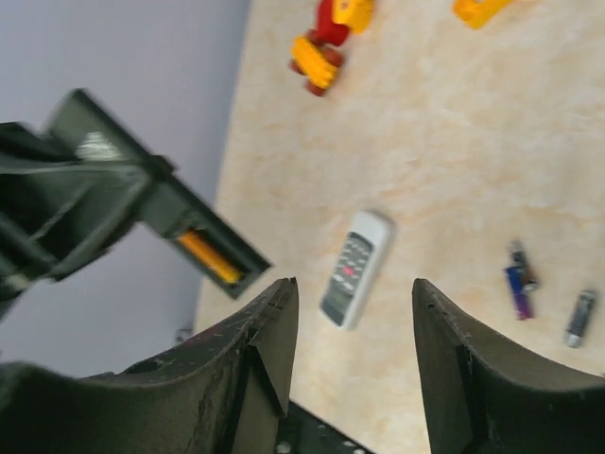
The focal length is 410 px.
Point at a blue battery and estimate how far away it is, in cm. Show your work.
Pixel: (511, 271)
Opposite edges: (512, 267), (526, 318)
Size in pixels = sqrt((526 - 512)**2 + (318 - 267)**2) = 53 px
Real size ~ 4.2 cm
Distance = focal length * real size / size in pixels = 410 * 4.2 / 53 = 32.5 cm
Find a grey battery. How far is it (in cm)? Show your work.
Pixel: (587, 300)
Opposite edges: (570, 347), (590, 290)
Size in pixels = sqrt((590 - 570)**2 + (347 - 290)**2) = 60 px
Real size ~ 4.5 cm
Distance = focal length * real size / size in pixels = 410 * 4.5 / 60 = 30.8 cm
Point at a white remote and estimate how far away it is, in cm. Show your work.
Pixel: (367, 241)
Opposite edges: (334, 323), (378, 214)
Size in pixels = sqrt((378 - 334)**2 + (323 - 214)**2) = 118 px
Real size ~ 13.2 cm
Distance = focal length * real size / size in pixels = 410 * 13.2 / 118 = 45.9 cm
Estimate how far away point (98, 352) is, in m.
0.695
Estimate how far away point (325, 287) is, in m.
0.506
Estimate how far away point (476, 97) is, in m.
0.393
